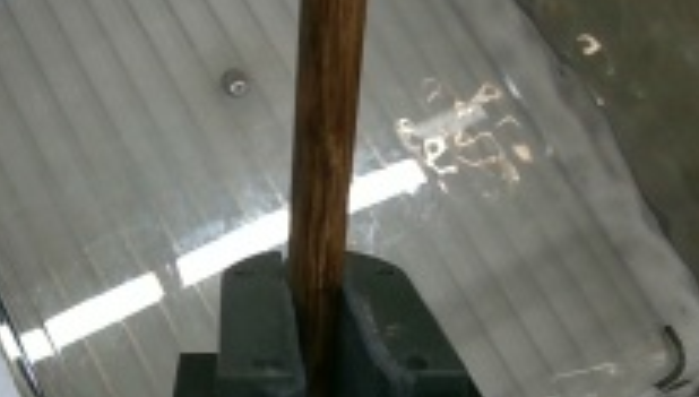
* **range the brown wooden chopstick at pixel (x=327, y=191) to point (x=205, y=147):** 11.3 cm.
* **far object the brown wooden chopstick at pixel (x=327, y=191) vs point (x=517, y=86):** Point (x=517, y=86).
* **sensor-to-point (x=205, y=147) distance:** 19.8 cm.
* **range to point (x=140, y=5):** 20.8 cm.
* **depth of point (x=398, y=239):** 20.2 cm.
* **spatial distance point (x=517, y=86) to point (x=222, y=157):** 9.1 cm.
